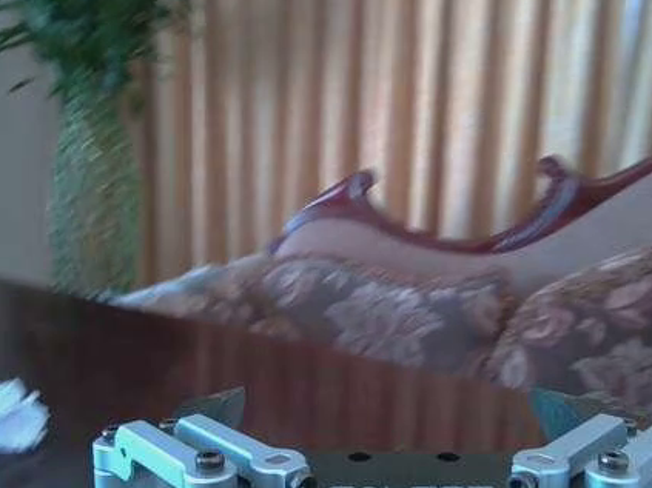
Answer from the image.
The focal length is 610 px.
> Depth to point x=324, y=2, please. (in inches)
96.1 in
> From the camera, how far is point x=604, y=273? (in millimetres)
1389 mm
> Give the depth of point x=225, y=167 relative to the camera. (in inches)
110.0 in
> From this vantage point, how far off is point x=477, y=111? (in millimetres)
2205 mm
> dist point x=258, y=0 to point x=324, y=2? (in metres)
0.306 m
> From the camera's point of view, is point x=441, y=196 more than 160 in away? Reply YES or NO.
NO
